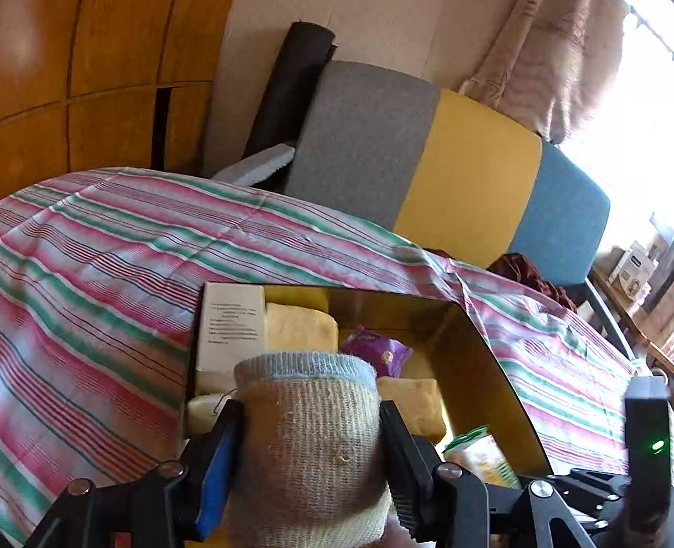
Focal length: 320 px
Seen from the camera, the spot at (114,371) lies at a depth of 215 millimeters.
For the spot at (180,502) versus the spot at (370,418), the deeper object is the spot at (370,418).
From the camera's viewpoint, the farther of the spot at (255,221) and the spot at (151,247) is the spot at (255,221).
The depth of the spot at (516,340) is 418 millimeters.
